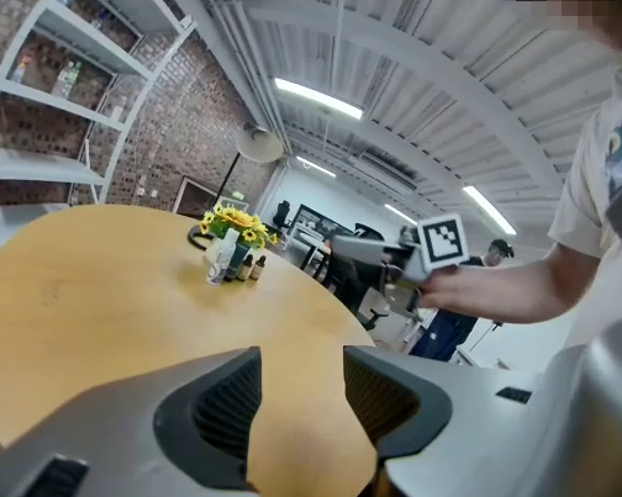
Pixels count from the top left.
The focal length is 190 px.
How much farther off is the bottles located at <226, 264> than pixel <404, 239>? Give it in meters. 0.16 meters.
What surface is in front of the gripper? It is a smooth, light wooden tabletop with a rounded edge.
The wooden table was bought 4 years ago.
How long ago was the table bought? 4 years ago
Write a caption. A gripper's view across a wooden table with yellow flowers and small bottles, as a person holds a device with a square marker.
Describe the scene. A gripper with dark ridged fingers faces a wooden table holding yellow flowers and a few small bottles. On the right, a person in a light T-shirt holds a device with a black-and-white square marker, and someone else stands in the background. The room has a brick wall, white shelves and long ceiling lights.
